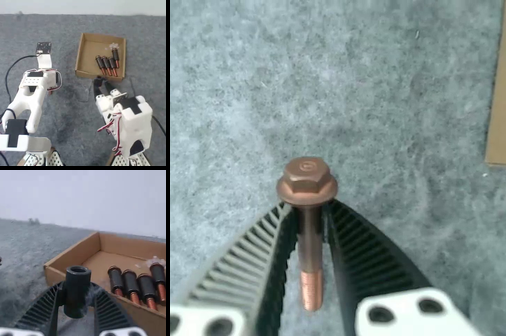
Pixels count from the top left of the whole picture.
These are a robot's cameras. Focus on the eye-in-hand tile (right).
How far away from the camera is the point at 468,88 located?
0.462ft

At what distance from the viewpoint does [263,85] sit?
13.7cm

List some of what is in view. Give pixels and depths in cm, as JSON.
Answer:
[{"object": "grey carpet", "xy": [216, 84], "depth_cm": 13.6}, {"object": "copper bolt", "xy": [307, 183], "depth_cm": 10.7}]

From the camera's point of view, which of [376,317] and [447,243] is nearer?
[376,317]

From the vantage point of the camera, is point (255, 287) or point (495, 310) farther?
point (495, 310)

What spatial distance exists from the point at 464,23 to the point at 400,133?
2.20 inches

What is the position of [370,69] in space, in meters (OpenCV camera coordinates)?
(0.014, -0.043, 0.140)

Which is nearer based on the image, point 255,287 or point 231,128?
point 255,287

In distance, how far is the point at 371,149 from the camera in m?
0.14

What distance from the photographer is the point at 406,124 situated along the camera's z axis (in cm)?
14.1

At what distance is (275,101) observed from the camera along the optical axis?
13.8 centimetres

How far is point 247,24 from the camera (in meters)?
0.14

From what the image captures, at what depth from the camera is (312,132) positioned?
0.14 meters

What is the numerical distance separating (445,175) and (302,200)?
0.07 metres

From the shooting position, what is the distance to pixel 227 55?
13.5cm

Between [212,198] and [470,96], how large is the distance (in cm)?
12.2

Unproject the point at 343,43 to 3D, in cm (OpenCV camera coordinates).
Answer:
(0.3, -5.5, 13.9)

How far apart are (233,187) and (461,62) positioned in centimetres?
11.5
